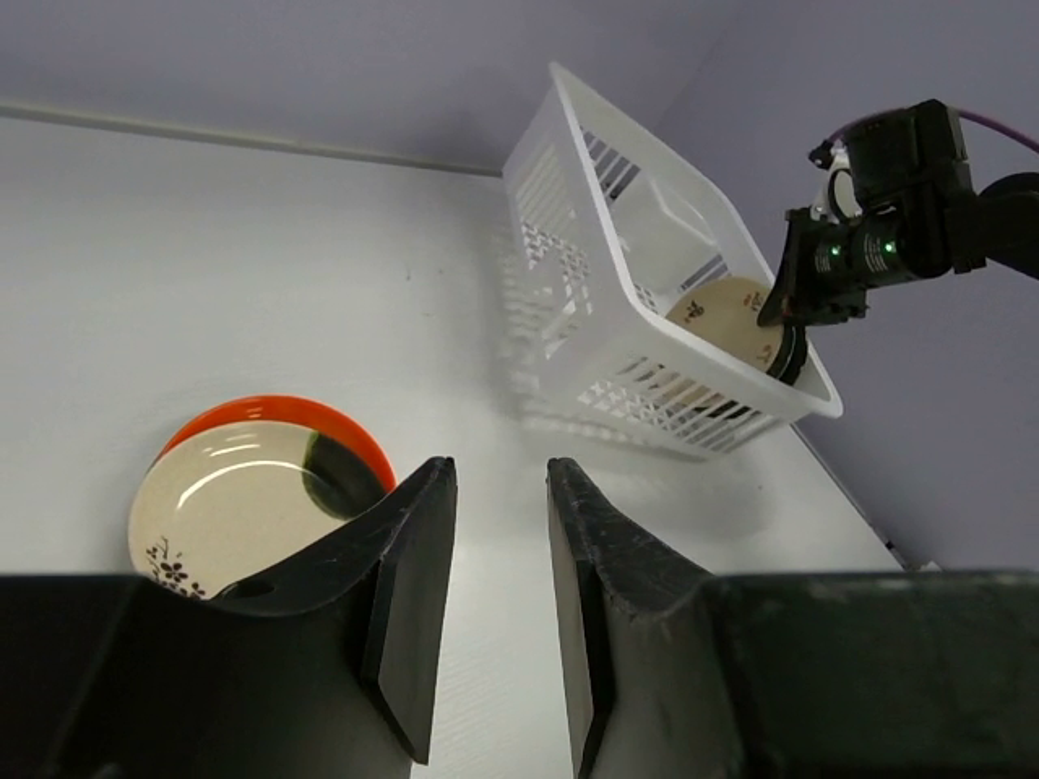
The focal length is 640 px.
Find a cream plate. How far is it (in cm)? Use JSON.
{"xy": [247, 494], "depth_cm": 40.3}
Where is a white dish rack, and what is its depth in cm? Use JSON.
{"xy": [614, 365], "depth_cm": 50.7}
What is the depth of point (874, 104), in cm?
75.2
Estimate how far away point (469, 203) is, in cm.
78.7
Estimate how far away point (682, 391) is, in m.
0.548
